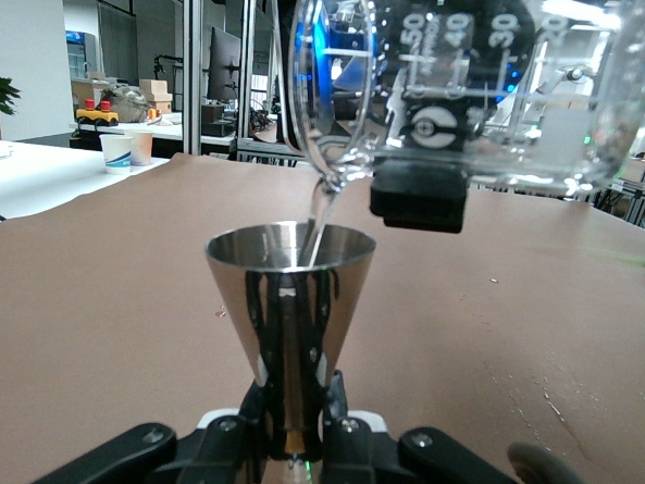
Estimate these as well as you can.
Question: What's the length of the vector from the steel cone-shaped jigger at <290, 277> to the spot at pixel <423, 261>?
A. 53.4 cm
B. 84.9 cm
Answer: A. 53.4 cm

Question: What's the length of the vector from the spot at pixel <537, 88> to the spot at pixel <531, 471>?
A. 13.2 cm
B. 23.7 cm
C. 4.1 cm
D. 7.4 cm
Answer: A. 13.2 cm

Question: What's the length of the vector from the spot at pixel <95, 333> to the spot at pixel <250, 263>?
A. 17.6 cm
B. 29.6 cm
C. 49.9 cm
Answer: B. 29.6 cm

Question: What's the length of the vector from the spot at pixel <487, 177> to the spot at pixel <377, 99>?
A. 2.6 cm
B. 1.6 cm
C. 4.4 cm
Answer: C. 4.4 cm

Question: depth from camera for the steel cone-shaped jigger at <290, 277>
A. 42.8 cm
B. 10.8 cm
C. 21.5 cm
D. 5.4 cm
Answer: B. 10.8 cm

